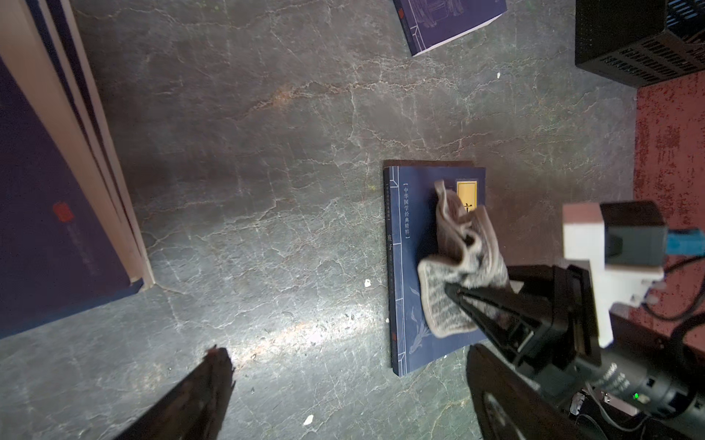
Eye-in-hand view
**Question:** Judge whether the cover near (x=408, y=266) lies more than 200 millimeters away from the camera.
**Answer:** yes

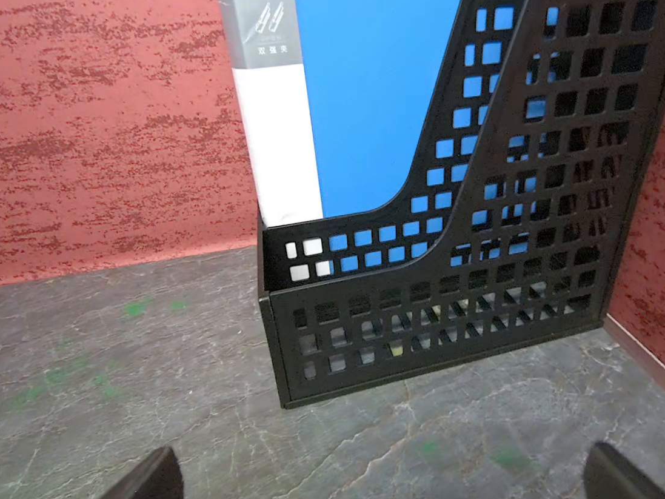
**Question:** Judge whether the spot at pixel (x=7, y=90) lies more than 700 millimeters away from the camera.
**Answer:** no

